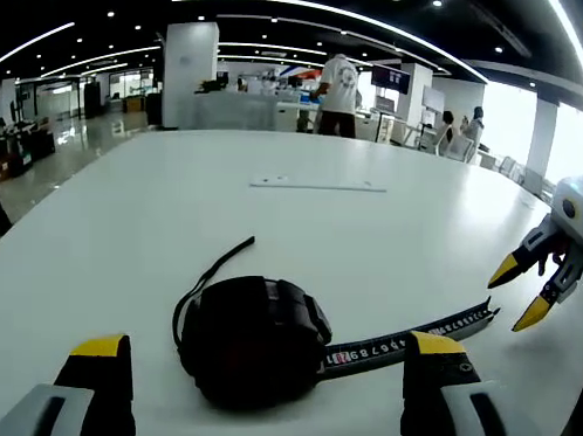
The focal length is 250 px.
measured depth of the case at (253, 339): 4.2 inches.
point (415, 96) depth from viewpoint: 196.0 inches.
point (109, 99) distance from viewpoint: 176.5 inches.
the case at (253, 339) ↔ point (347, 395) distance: 4.0 inches.
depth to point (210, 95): 37.4 inches.
